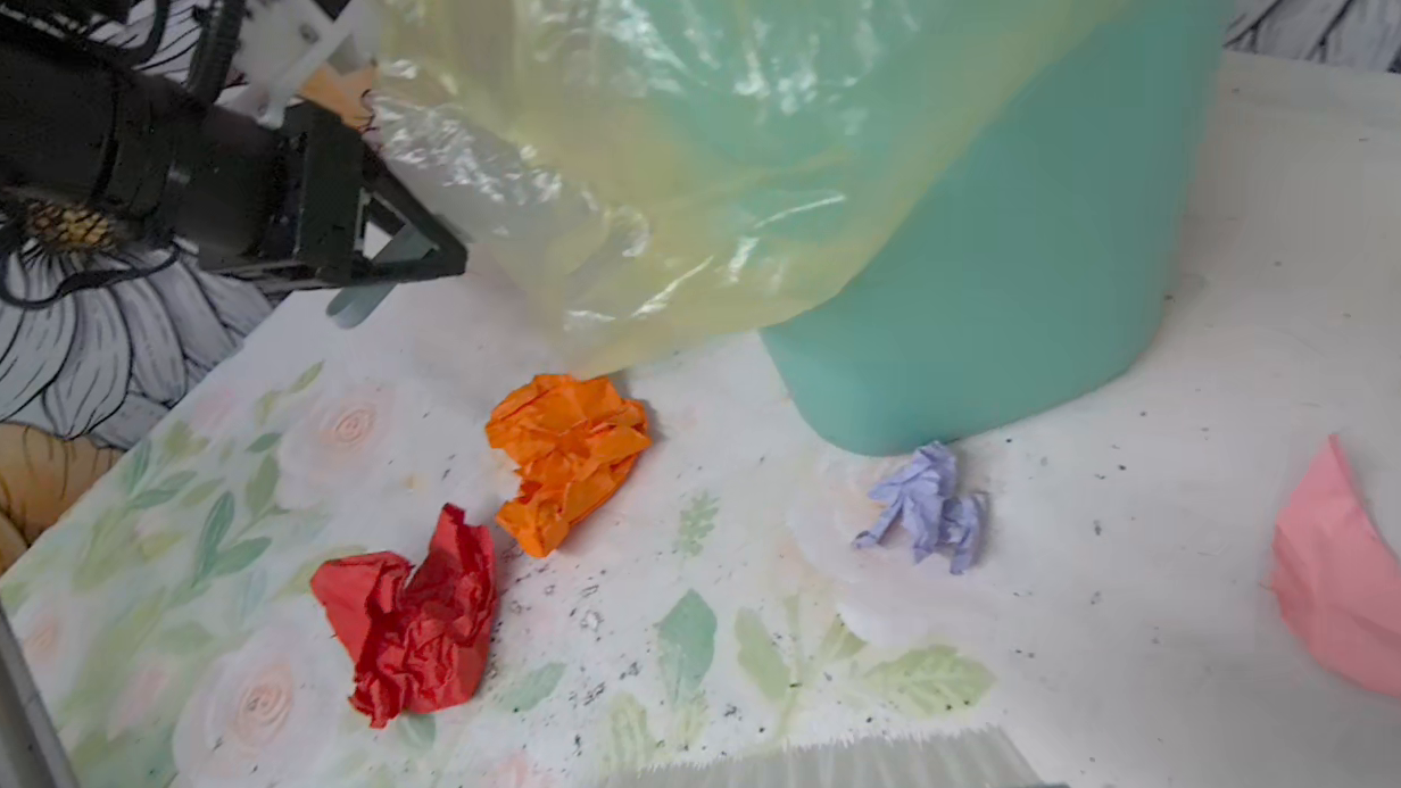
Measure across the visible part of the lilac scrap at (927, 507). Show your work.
Actual size ≈ 4.9 cm
Endpoints: (914, 558), (944, 446)
Apparent size = sqrt((944 - 914)^2 + (558 - 446)^2) = 116 px
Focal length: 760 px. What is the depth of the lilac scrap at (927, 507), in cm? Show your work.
Depth = focal length * actual size / apparent size = 760 * 4.9 / 116 = 32.1 cm
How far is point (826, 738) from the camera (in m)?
0.322
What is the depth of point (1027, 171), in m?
0.243
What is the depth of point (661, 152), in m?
0.173
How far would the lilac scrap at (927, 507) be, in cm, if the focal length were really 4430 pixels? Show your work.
Depth = focal length * actual size / apparent size = 4430 * 4.9 / 116 = 187.1 cm
